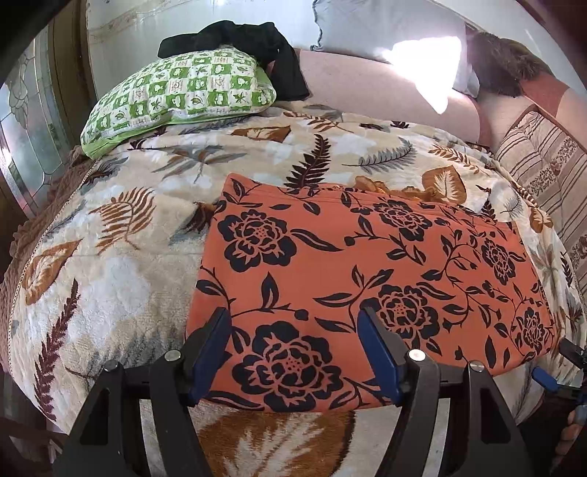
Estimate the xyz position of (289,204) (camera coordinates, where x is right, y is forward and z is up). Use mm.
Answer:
(-4, 261, 56)

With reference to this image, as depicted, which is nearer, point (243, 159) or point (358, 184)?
point (358, 184)

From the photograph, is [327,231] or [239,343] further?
[327,231]

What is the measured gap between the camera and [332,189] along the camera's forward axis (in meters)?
0.290

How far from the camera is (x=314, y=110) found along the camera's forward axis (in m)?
0.512

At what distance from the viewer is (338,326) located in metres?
0.165

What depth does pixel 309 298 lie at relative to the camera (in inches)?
7.31

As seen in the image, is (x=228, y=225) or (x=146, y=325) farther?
(x=228, y=225)

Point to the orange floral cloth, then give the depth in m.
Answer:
[367,270], 0.206 m

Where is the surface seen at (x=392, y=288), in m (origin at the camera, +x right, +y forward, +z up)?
(0.093, 0.194, -0.034)

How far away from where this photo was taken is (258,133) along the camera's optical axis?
423 millimetres

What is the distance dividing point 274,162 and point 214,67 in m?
0.295

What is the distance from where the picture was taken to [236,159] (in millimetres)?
367

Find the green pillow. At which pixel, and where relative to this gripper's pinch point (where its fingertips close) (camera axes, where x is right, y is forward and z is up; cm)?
(180, 91), offset (-24.2, 22.0, 38.4)

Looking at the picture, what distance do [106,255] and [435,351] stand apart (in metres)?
0.369

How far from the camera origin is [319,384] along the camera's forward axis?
0.138m

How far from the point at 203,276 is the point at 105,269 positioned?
0.143 meters

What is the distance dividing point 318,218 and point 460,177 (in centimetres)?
42.7

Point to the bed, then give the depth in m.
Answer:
(109, 279), 0.193 m

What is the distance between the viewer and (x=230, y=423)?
13.5 cm
